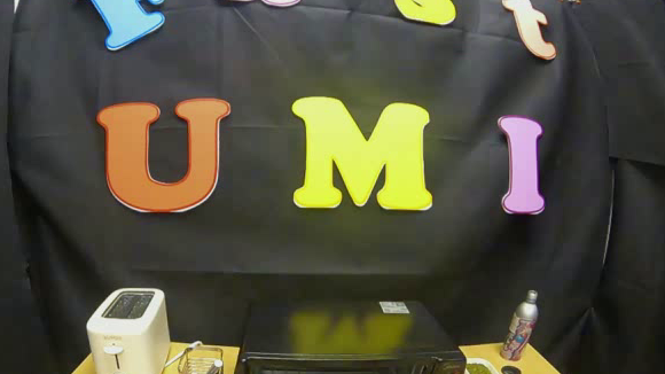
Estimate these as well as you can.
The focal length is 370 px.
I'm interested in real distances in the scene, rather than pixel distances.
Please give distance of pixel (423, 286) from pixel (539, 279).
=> Roughly 39.4 cm.
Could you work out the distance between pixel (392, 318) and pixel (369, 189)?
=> Roughly 37.4 cm.
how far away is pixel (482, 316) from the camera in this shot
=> Roughly 88.9 cm.
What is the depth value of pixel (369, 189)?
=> Roughly 84.4 cm.
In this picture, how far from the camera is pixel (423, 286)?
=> Roughly 84.3 cm.
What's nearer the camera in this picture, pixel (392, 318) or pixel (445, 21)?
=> Pixel (392, 318).
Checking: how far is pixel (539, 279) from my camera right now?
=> Roughly 91.3 cm.
